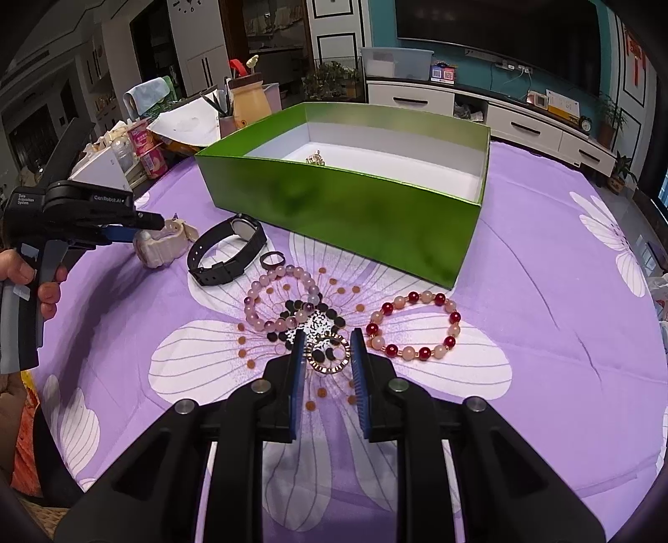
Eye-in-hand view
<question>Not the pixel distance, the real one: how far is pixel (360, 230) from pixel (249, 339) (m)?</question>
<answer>0.110 meters</answer>
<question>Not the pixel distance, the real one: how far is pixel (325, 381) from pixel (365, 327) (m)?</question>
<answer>0.042 meters</answer>
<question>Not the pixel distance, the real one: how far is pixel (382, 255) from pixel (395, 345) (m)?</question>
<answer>0.071 meters</answer>
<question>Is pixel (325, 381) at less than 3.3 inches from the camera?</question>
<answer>no</answer>
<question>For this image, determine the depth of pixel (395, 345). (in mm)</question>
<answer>148 millimeters</answer>
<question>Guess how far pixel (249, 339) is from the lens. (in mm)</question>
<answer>165 millimeters</answer>
